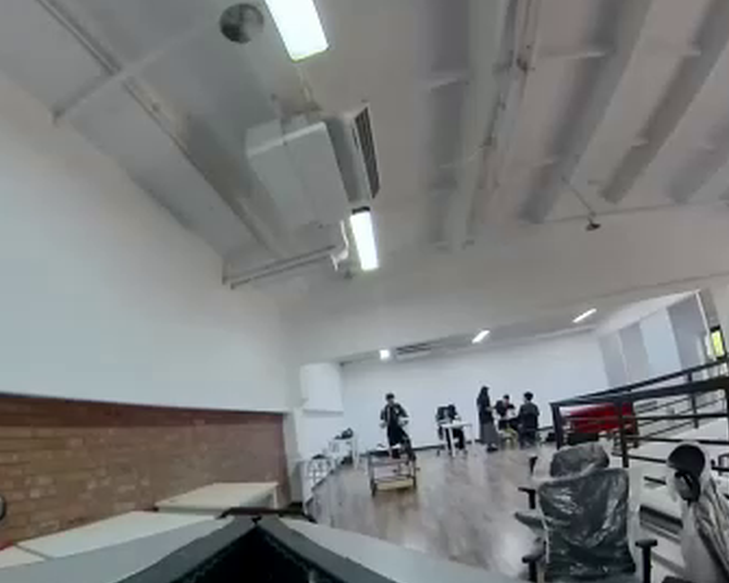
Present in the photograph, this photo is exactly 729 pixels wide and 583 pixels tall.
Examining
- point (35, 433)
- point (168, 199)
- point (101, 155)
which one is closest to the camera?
point (35, 433)

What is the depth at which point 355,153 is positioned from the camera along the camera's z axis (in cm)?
214.6

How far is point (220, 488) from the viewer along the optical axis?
81.11 inches

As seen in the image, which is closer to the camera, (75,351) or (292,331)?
(75,351)

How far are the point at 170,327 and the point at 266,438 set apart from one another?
219.4 centimetres

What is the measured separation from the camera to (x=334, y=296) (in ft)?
16.047

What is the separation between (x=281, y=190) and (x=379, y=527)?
130.03 inches

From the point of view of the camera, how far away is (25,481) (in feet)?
2.420

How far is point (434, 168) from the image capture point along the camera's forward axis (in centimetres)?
344.8

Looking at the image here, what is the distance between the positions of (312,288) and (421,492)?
3364mm

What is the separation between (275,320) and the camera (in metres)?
4.534

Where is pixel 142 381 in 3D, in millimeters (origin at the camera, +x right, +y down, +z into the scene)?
(-1313, 514, 1603)

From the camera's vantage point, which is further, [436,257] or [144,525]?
[436,257]

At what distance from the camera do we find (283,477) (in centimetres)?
382.4

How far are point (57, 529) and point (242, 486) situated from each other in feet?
4.962

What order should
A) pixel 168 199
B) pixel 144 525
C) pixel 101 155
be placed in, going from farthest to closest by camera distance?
1. pixel 168 199
2. pixel 101 155
3. pixel 144 525

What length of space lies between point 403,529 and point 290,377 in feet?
8.348

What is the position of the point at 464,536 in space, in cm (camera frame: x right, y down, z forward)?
(103.2, 206.1, 249.8)

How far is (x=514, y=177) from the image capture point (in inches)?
154.77

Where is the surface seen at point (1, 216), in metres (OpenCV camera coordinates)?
(-1.538, -0.453, 0.898)

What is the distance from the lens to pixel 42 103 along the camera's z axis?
1.246 m

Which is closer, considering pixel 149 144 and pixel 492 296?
pixel 149 144

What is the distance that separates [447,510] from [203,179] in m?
4.082
